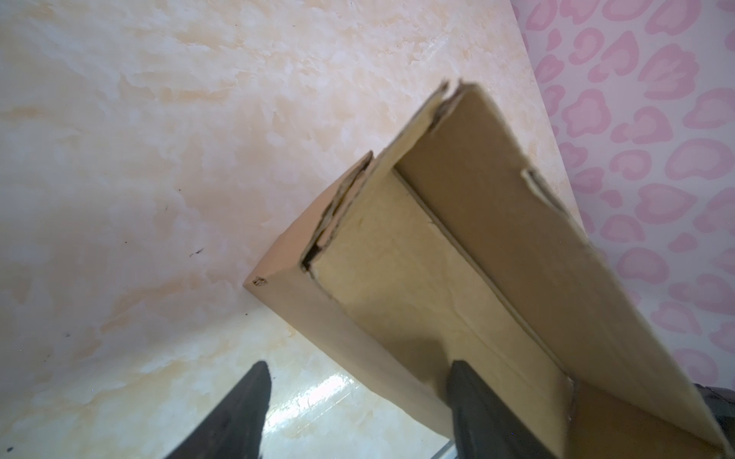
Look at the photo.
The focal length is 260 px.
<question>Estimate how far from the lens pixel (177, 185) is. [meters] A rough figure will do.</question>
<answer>0.20 meters, roughly.</answer>
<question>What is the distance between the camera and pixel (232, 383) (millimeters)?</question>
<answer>That's 189 millimeters.</answer>
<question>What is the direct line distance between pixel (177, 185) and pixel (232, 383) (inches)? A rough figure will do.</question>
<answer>Just about 6 inches.</answer>
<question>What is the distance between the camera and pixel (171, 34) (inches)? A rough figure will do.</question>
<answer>It's about 8 inches away.</answer>
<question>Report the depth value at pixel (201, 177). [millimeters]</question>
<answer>About 206 millimeters from the camera.</answer>
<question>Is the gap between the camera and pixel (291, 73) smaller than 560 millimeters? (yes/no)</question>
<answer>Yes.</answer>
